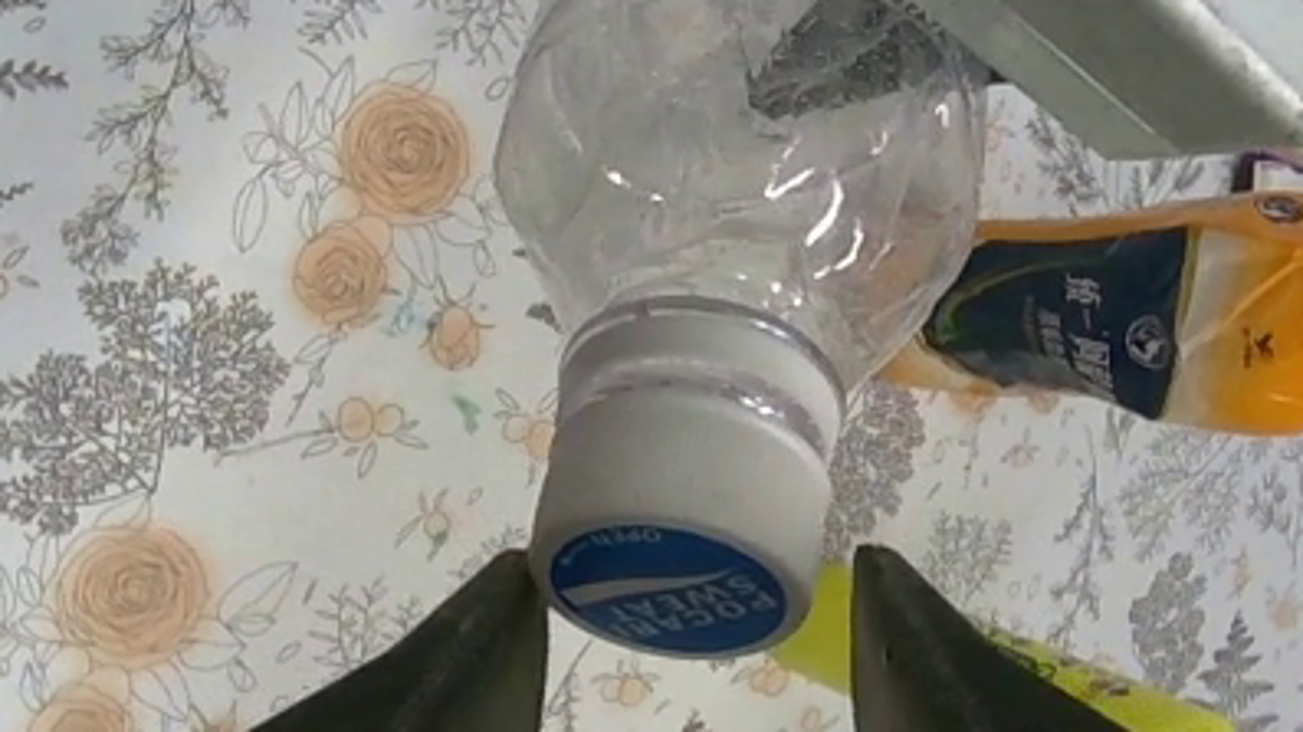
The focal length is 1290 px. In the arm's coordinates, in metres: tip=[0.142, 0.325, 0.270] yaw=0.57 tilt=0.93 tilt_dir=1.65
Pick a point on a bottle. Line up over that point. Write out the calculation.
Bottle: pixel (1238, 313)
Spot straight below the gripper: (698, 577)
Offset right in the picture ≈ 0.209 m
Offset up in the picture ≈ 0.029 m
Picture right, in the arm's axes = (cos(yaw), sin(yaw)) = (cos(0.57), sin(0.57)) = (0.842, 0.540)
Picture up, in the arm's axes = (-sin(yaw), cos(yaw)) = (-0.540, 0.842)
Move = offset right × picture right + offset up × picture up = 0.209 × (0.842, 0.540) + 0.029 × (-0.540, 0.842) = (0.160, 0.137) m
New position = tip + move = (0.142, 0.325) + (0.160, 0.137) = (0.302, 0.462) m
Length of the move = √(0.160² + 0.137²) = 0.211 m
Lined up already (within 0.02 m)? 0.211 ≥ 0.02, so no
